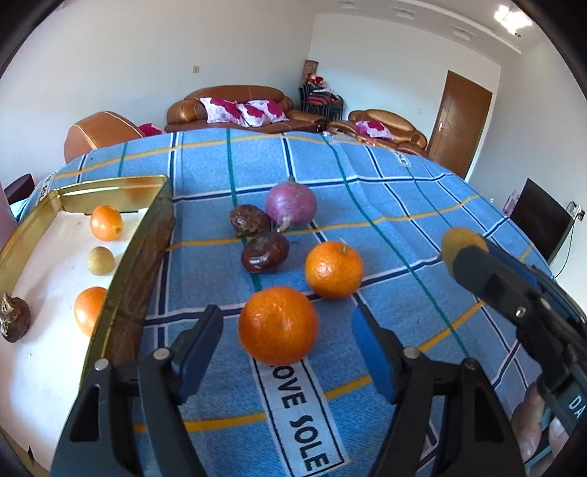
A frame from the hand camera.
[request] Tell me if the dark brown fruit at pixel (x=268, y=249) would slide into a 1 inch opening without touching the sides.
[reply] Nope
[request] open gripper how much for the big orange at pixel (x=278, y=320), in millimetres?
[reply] 45 millimetres
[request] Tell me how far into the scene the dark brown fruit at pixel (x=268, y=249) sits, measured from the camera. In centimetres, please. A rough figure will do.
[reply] 17 centimetres
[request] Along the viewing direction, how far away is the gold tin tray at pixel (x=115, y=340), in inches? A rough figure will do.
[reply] 4 inches
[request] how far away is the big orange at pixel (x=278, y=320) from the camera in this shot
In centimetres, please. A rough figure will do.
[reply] 11 centimetres
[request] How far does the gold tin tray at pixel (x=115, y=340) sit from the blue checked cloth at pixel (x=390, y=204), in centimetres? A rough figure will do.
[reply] 34 centimetres
